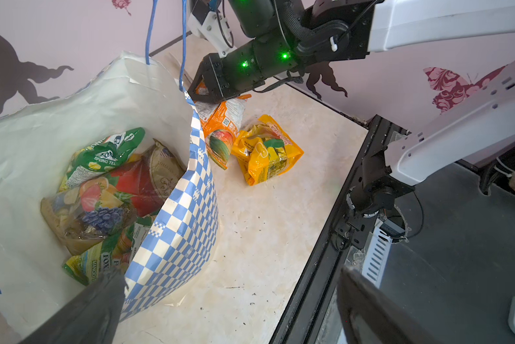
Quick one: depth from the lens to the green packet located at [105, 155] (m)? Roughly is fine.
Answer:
0.36 m.
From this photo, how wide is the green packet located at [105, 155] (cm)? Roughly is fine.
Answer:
5 cm.
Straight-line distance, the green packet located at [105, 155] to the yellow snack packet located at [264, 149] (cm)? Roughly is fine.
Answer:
30 cm.
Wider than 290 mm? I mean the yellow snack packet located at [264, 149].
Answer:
No.
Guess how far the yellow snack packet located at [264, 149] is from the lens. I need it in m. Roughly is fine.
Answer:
0.47 m.
